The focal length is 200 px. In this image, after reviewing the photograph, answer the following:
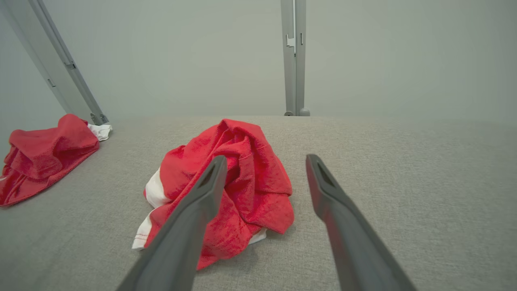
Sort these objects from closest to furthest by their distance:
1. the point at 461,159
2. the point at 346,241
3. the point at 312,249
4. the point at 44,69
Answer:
the point at 346,241
the point at 312,249
the point at 461,159
the point at 44,69

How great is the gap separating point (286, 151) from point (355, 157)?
10.7cm

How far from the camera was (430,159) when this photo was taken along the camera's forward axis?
0.289m

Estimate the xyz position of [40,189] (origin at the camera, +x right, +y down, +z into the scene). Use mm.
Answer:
(-384, 78, 330)

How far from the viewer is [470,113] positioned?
62.5 cm

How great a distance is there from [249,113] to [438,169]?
0.643 meters

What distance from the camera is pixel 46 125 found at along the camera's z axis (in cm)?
80.4

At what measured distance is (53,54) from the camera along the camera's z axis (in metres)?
0.819

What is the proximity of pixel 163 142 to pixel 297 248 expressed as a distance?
333 millimetres

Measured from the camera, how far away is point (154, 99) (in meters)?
0.889

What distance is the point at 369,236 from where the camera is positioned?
6.3 centimetres

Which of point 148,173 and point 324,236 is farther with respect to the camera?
point 148,173

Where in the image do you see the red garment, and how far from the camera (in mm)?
[234,181], 190 mm

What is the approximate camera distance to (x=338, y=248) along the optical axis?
6.8 cm

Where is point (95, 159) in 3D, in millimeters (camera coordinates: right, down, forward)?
(-327, 29, 390)

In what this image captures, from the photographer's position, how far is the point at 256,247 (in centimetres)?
21.1

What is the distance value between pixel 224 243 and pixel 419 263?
0.182 meters

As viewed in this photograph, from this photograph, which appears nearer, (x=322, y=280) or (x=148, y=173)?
(x=322, y=280)
